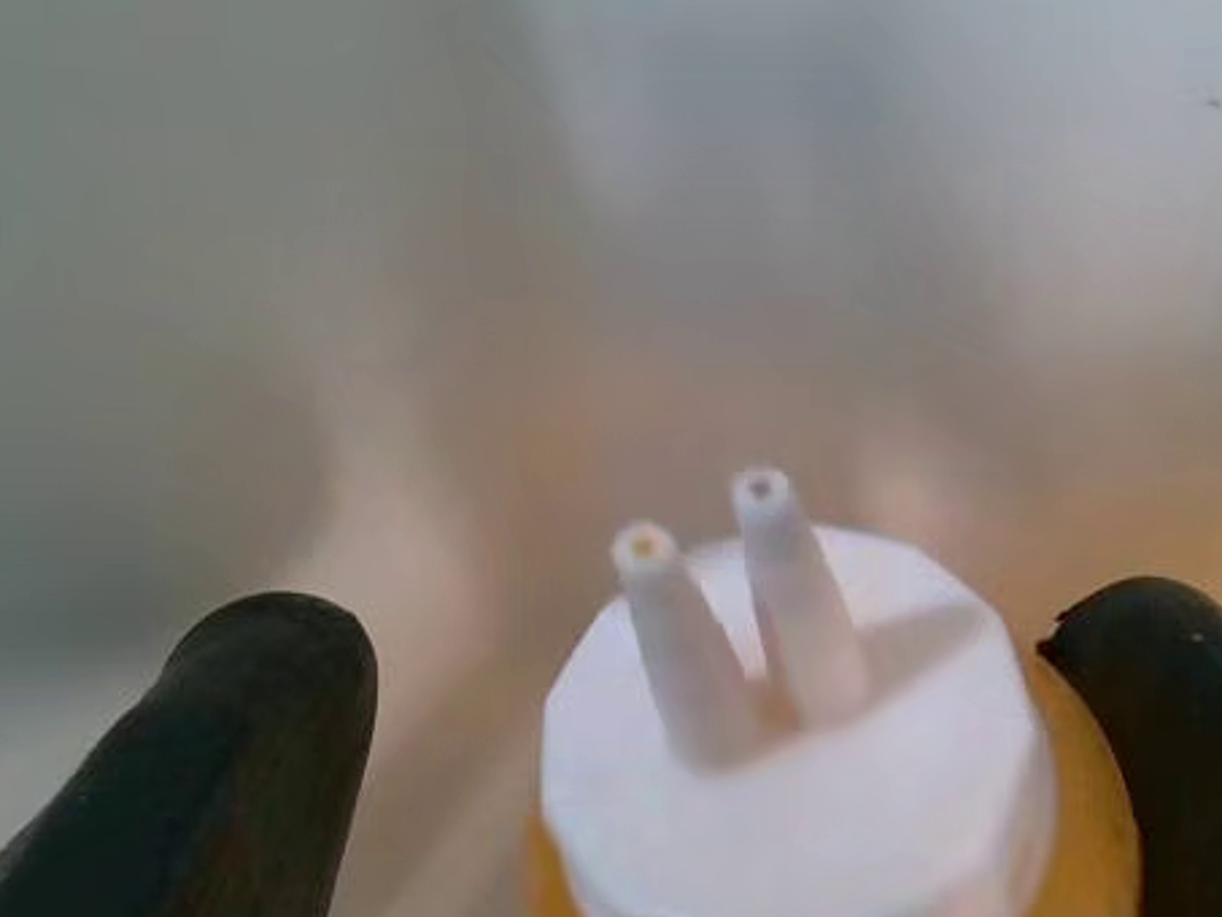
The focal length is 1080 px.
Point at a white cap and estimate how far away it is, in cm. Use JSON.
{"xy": [799, 778], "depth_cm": 6.8}
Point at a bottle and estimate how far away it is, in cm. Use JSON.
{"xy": [834, 850], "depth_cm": 6.5}
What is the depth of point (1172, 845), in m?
0.08
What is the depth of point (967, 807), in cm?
6.7
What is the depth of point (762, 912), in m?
0.06
